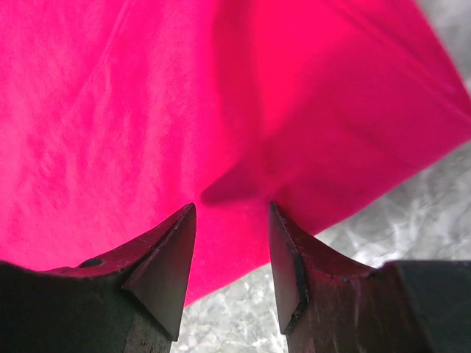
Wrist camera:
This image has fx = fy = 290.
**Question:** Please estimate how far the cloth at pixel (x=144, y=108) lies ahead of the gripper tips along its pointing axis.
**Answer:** about 3.9 cm

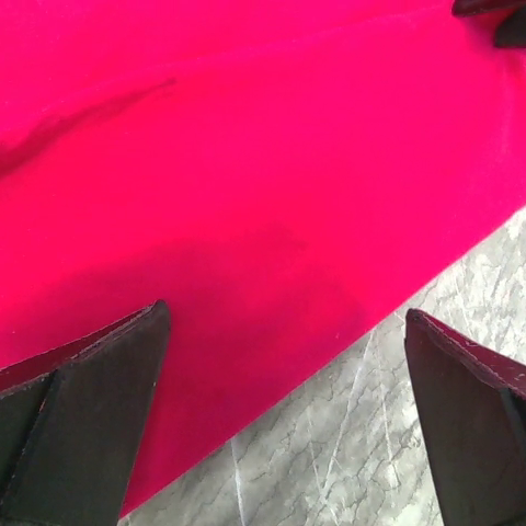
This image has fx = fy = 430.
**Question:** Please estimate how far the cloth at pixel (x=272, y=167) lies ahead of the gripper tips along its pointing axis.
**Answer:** about 6.4 cm

